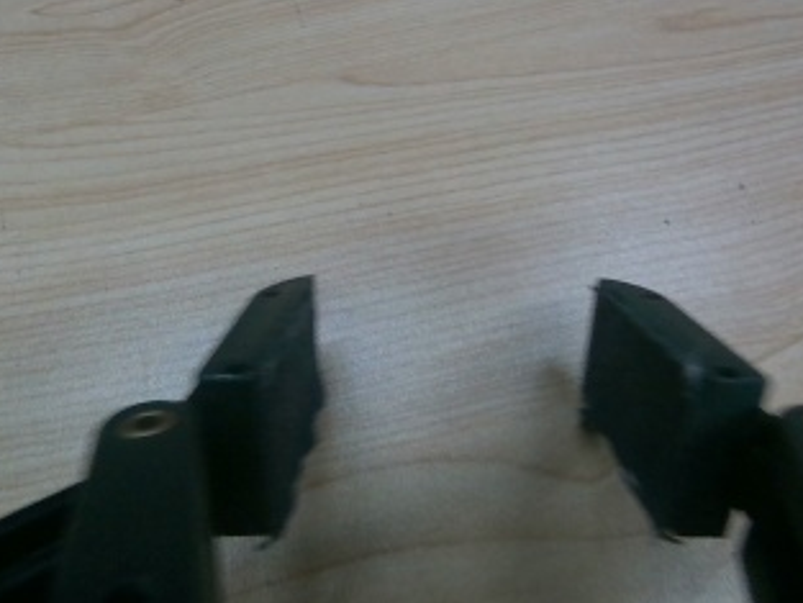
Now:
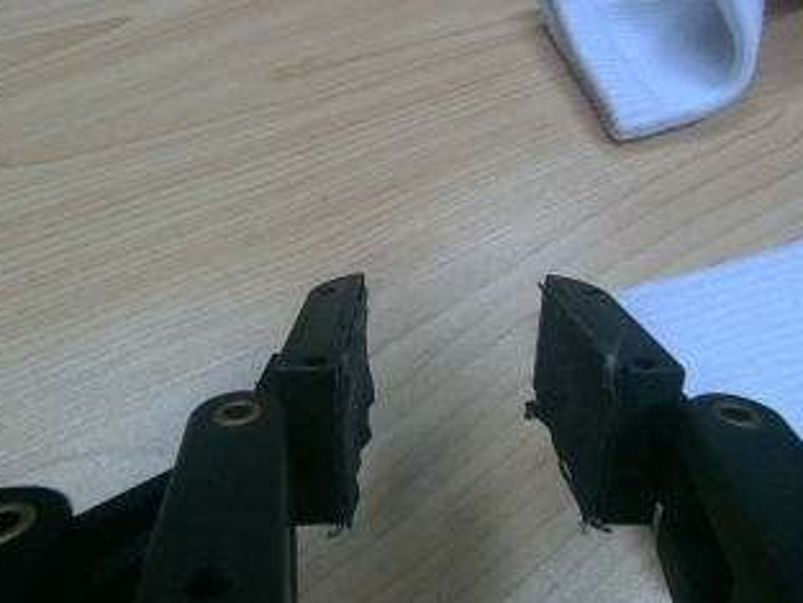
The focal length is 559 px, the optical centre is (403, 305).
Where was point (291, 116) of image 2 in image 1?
[686, 77]
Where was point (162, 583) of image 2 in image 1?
on the gripper
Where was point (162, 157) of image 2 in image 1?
[535, 102]
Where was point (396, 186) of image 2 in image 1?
out of view
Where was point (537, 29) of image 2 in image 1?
out of view
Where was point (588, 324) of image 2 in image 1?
on the gripper
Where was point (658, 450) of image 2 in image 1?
on the gripper
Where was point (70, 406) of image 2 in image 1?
[447, 391]
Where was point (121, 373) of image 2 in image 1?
[506, 361]
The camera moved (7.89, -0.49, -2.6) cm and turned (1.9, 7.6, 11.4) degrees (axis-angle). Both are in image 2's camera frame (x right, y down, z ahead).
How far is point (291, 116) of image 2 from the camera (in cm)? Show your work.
Match in image 1: (686, 77)
Lens distortion: small
Without the rotation = (686, 77) rotated by (-1.9, -7.6, -11.4) degrees = (551, 68)
Shift in x = 551 - 291 = 260 px
Pixels from centre = 551 - 403 = 148 px
Depth = (focal length * move right - pixels from centre * move ahead) / shift = (559 * 7.89 - 148 * (-2.6)) / 260 = (4410.51 - (-384.8)) / 260 = 4795.31 / 260 = 18.4 cm
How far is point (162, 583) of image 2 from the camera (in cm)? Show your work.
Match in image 1: it moves with the camera, so can't triangulate
Estimated depth: about 4.9 cm
